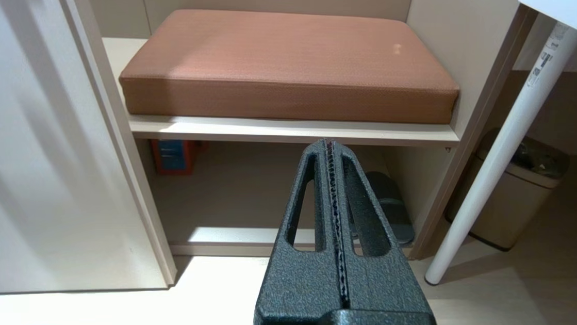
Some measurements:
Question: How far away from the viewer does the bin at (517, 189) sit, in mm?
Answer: That's 870 millimeters.

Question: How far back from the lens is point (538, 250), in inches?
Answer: 39.4 inches or so.

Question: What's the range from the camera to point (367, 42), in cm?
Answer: About 84.1 centimeters.

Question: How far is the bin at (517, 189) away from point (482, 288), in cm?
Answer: The distance is about 29.0 centimeters.

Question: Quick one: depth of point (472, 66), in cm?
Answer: That's 64.8 centimeters.

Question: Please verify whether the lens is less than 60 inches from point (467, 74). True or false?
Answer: True.

